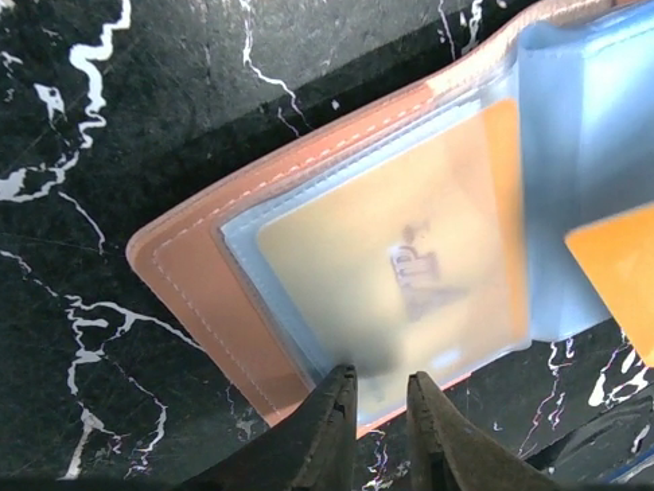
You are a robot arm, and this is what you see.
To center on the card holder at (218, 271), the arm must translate left.
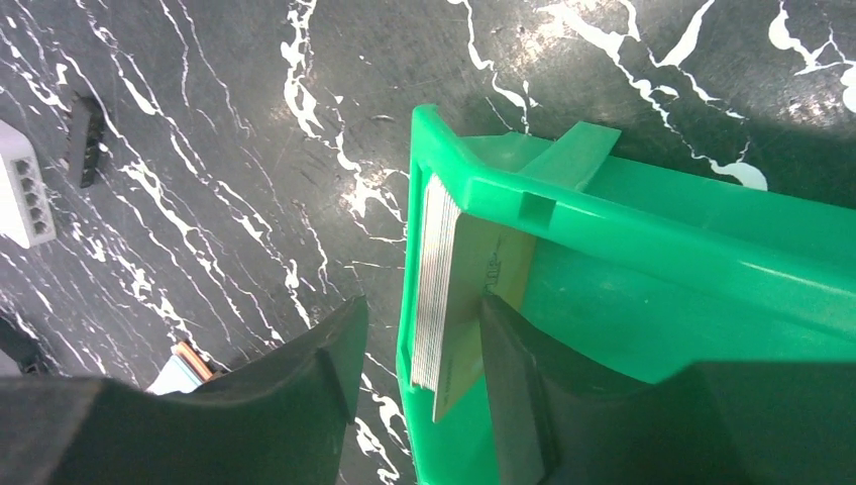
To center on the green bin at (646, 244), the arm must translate right.
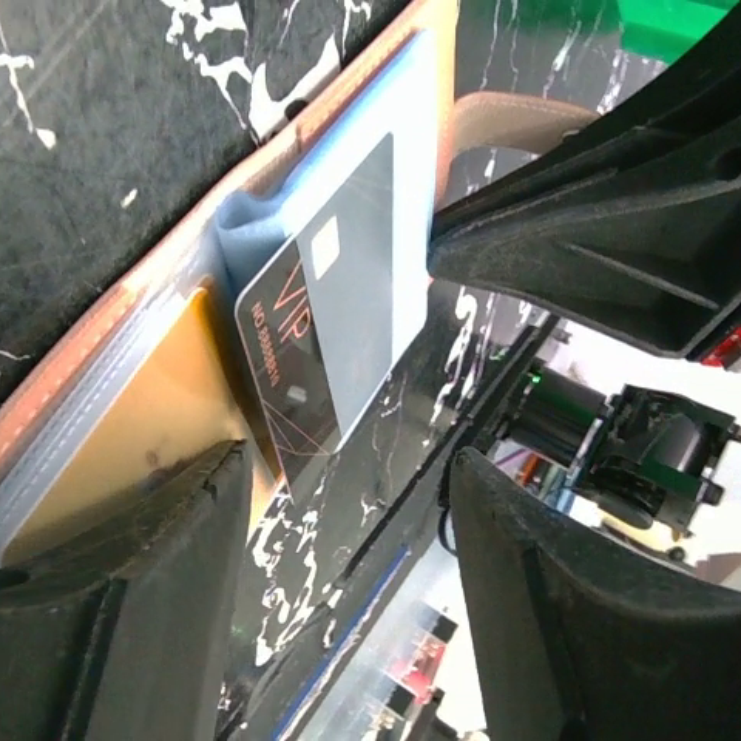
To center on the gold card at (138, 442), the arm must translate left.
